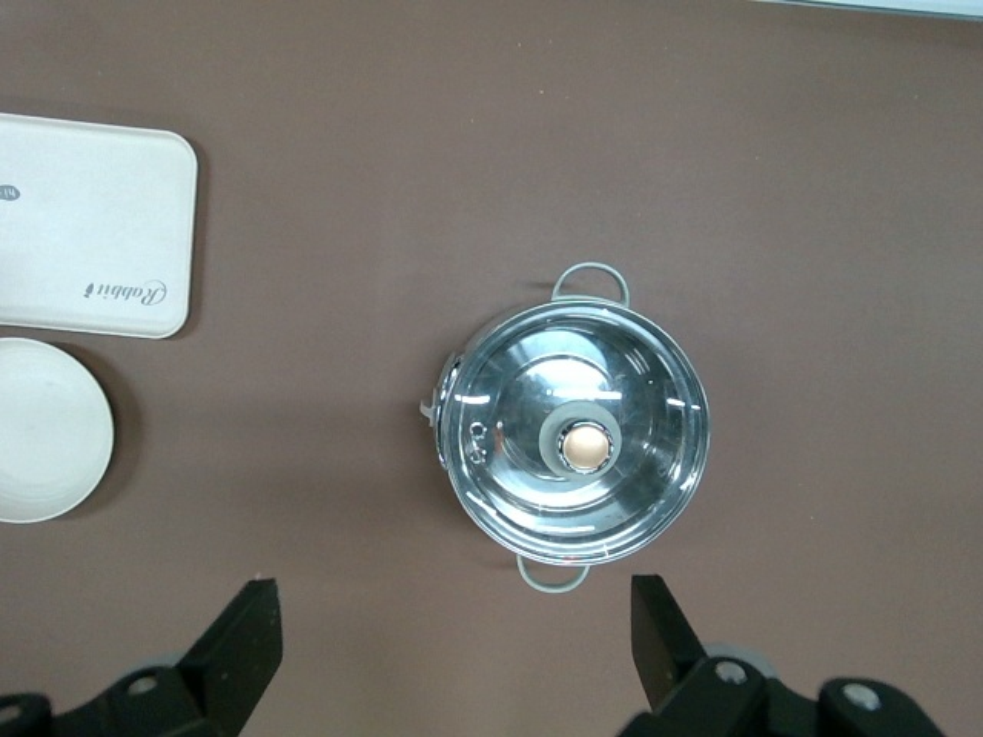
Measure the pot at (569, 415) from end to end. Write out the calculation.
Real span ≈ 24.6 cm
Edge pixels: (464, 508), (682, 353)
Span in pixels = √((682 − 464)² + (508 − 353)²) = 267 px
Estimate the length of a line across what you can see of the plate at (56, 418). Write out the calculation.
Real span ≈ 18.0 cm
Edge pixels: (56, 349), (56, 516)
Span in pixels = 516 − 349 = 167 px
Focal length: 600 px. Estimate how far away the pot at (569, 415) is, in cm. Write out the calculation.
Depth = focal length × real span ÷ span in pixels = 600 × 24.6 ÷ 267 = 55.3 cm
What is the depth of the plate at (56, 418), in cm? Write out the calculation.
Depth = focal length × real span ÷ span in pixels = 600 × 18.0 ÷ 167 = 64.7 cm
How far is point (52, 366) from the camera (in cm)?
63.6
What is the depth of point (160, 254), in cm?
63.7
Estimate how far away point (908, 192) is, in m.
0.661
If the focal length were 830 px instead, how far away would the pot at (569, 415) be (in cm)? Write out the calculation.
Depth = focal length × real span ÷ span in pixels = 830 × 24.6 ÷ 267 = 76.5 cm
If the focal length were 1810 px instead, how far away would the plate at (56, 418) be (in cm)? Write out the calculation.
Depth = focal length × real span ÷ span in pixels = 1810 × 18.0 ÷ 167 = 195.1 cm
